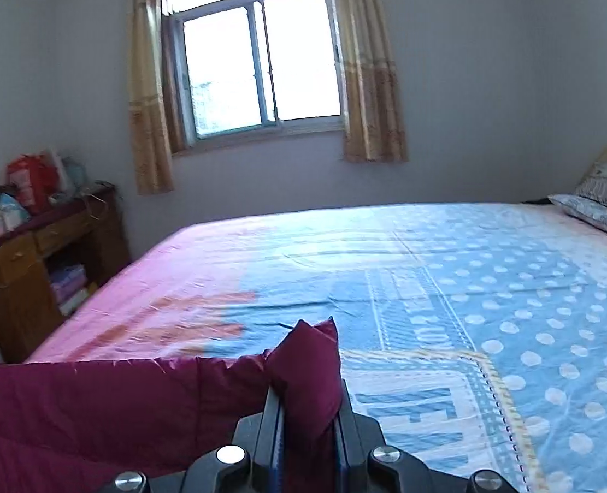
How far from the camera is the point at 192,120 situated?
193.8cm

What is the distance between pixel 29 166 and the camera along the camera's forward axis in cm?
151.0

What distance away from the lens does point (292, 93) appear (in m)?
1.886

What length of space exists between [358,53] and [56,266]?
6.619 ft

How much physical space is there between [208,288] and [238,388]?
22.32 inches

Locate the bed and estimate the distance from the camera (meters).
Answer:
(546, 308), 0.426 meters

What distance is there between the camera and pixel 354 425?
8.1 centimetres

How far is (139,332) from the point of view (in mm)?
502

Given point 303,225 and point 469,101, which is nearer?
point 303,225

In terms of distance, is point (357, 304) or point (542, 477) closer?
point (542, 477)

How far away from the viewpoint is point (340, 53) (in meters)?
1.664

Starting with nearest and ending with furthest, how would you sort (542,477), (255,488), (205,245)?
(255,488)
(542,477)
(205,245)

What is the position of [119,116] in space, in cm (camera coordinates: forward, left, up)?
(184.8, 116.8, 89.7)

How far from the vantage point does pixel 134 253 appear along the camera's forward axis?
210.8 centimetres

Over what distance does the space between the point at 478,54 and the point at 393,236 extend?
5.166 ft

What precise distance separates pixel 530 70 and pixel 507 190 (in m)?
0.823

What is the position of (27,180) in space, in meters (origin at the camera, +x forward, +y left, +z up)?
(1.502, 1.639, 0.490)

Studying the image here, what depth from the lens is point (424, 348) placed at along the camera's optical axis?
0.393m
